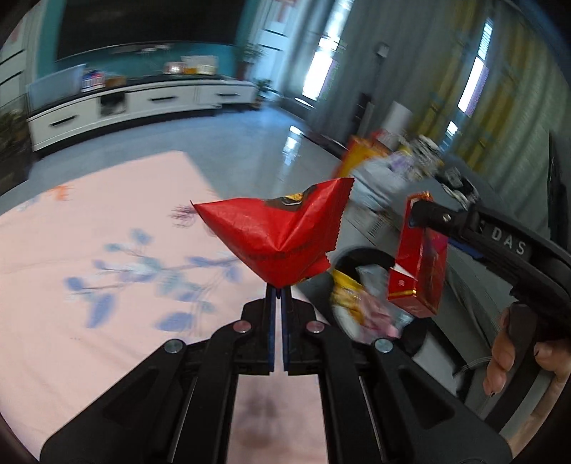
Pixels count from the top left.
By my estimate, the crumpled red wrapper located at <278, 236> is 9.8 centimetres from the camera.
The vector from the pink flowered cloth located at <106, 250> to the crumpled red wrapper located at <278, 236> has a length of 29.1 centimetres.
From where the picture was taken, the white TV cabinet located at <135, 104> is about 121.5 centimetres away.
The actual distance between the round black trash bin located at <360, 257> and the spot at <444, 303> is close to 59.4 centimetres.
Of the pink flowered cloth located at <106, 250> and the pack located at <419, 275>, the shallower in depth is the pack.
The depth of the round black trash bin located at <360, 257> is 39.7 centimetres.
Between the spot at <180, 220> and the spot at <160, 67>, the one more in the foreground is the spot at <180, 220>.
